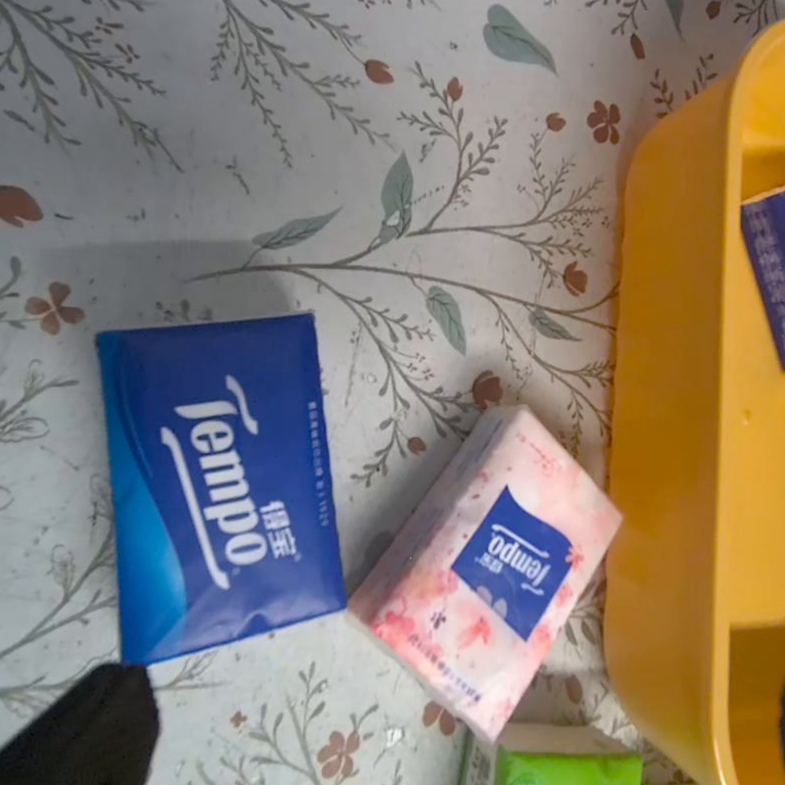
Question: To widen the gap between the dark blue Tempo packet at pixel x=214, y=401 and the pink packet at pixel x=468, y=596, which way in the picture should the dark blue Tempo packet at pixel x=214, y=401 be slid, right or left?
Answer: left

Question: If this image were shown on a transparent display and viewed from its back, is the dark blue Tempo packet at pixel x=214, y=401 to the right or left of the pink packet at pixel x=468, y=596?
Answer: right

